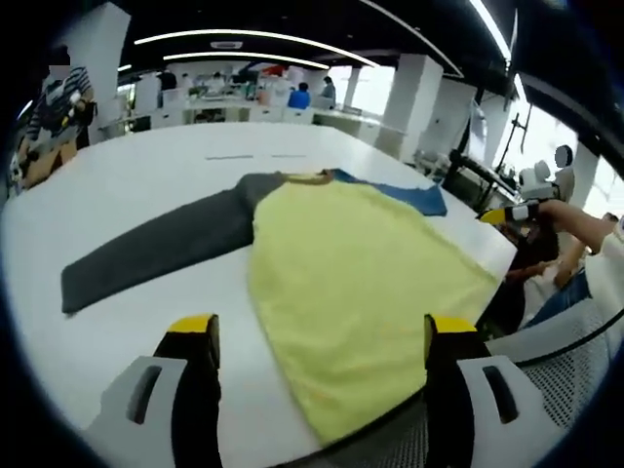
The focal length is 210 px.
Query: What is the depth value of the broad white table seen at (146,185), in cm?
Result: The depth is 30.2 cm.
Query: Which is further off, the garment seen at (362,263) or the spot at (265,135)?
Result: That would be the spot at (265,135).
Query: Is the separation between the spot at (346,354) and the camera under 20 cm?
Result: yep
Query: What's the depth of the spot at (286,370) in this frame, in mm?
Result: Its depth is about 136 mm.
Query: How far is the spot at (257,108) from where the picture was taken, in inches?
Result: Around 78.9 in.
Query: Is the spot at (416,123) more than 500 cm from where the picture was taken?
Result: nope
